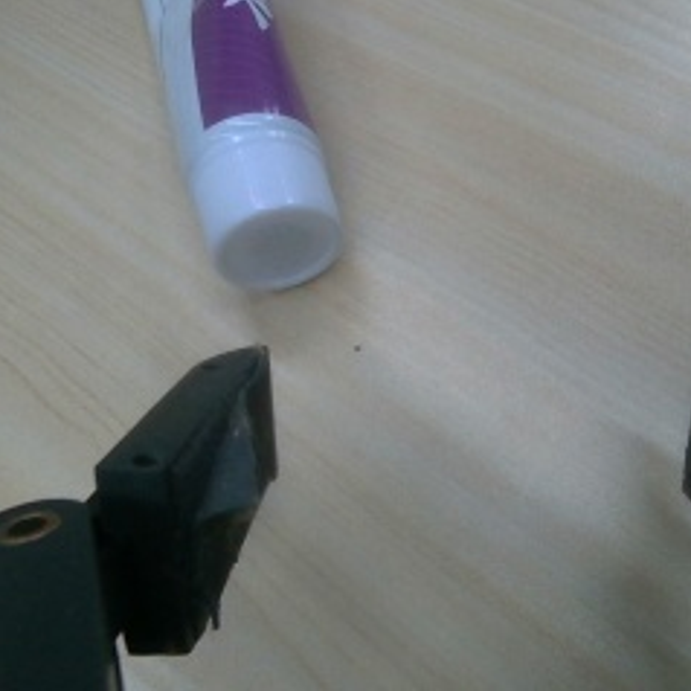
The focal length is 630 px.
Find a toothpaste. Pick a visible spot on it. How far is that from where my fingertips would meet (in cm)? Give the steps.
Where the fingertips would meet: at (472, 379), depth ≈ 11.2 cm
Toothpaste: at (245, 137), depth ≈ 11.9 cm
Forward = object depth − fingertip depth = 11.9 − 11.2 = 0.7 cm
Right of the fingertips ≈ -4.2 cm
Down from the fingertips ≈ -4.5 cm
Total distance = √(forward² + right² + down²) = √(0.7² + (-4.2)² + (-4.5)²) = 6.2 cm
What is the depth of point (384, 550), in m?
0.12
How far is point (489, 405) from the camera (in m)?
0.13
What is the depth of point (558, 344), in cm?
13.2
